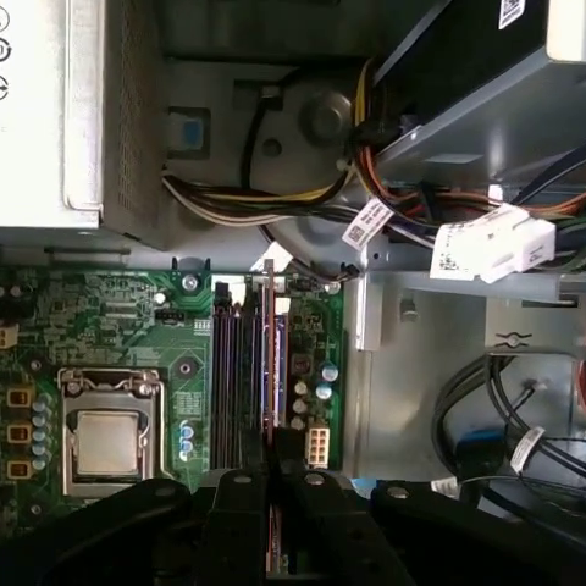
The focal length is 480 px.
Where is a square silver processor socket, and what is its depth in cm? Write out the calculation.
Location: (105, 434)
Endpoints: (107, 412), (107, 475)
Apparent size = 475 - 412 = 63 px
Physical size ≈ 3.3 cm
Distance from the camera = focal length * physical size / apparent size = 480 * 3.3 / 63 = 25.1 cm
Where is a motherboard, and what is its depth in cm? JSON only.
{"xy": [16, 396], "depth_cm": 23.6}
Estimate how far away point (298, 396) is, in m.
0.242
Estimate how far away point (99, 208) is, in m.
0.099
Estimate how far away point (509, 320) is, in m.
0.207
